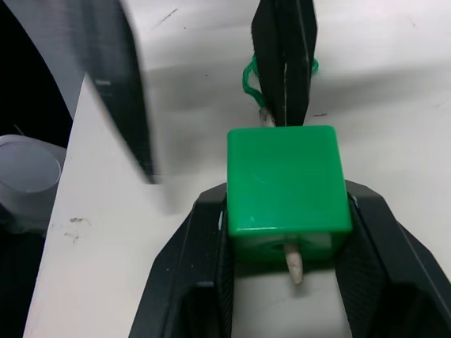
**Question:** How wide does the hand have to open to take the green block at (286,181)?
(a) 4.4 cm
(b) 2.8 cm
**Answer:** b

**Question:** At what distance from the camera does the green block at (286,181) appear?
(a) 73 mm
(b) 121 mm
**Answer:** a

